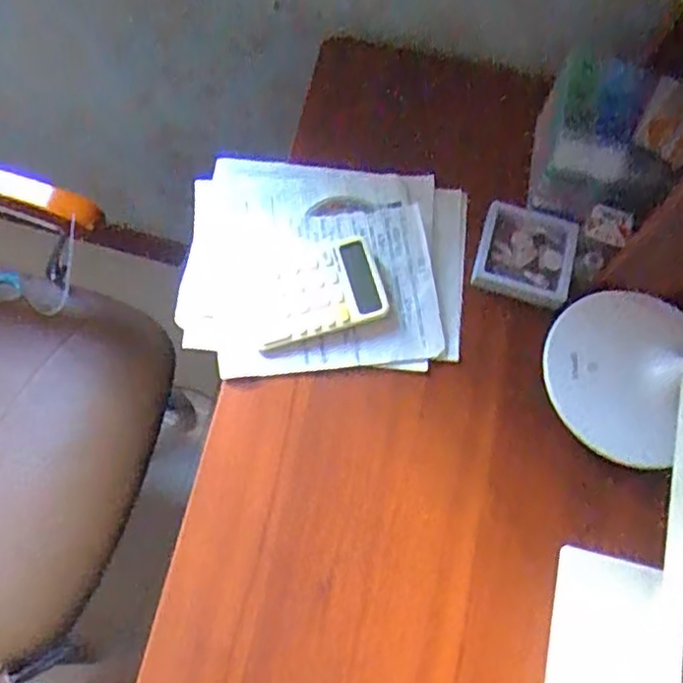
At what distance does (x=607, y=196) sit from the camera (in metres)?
0.68

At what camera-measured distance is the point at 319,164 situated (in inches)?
30.13

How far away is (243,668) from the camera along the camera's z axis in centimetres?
54.9

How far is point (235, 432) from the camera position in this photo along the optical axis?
60.7 centimetres

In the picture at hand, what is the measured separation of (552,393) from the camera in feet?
2.09

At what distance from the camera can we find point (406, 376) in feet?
2.14

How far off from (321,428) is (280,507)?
0.08 meters

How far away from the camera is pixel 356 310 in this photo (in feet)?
2.13

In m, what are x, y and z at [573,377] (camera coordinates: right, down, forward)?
(0.210, 0.033, 0.640)

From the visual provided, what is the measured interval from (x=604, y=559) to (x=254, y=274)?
39.5 centimetres

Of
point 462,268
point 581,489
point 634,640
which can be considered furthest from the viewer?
point 462,268

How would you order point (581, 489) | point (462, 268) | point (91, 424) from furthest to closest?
1. point (91, 424)
2. point (462, 268)
3. point (581, 489)

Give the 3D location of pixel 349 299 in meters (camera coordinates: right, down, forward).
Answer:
(0.008, -0.039, 0.652)

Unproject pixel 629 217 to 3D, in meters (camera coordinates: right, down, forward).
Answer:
(0.274, -0.119, 0.672)

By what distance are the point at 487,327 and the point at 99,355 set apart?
52.1 centimetres

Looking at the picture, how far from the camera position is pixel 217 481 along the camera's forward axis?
0.59 metres

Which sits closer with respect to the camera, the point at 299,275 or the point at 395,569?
the point at 395,569

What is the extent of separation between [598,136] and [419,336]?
25.5cm

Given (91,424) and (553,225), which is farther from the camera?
(91,424)

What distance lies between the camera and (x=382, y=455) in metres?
0.61

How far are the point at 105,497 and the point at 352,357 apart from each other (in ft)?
1.46

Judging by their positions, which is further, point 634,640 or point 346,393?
point 346,393

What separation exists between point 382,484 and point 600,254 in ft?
1.00
